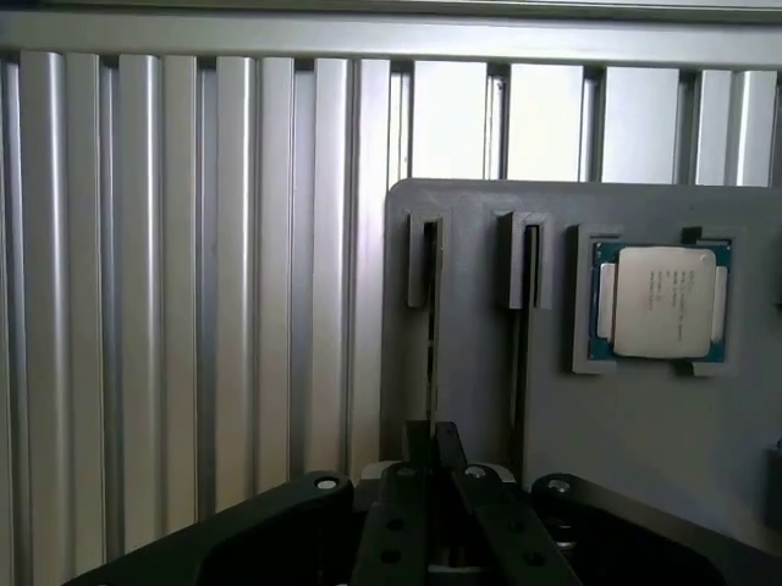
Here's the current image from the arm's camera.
Check whether the width of the square silver processor near (x=666, y=283) is under 5.8 centimeters.
yes

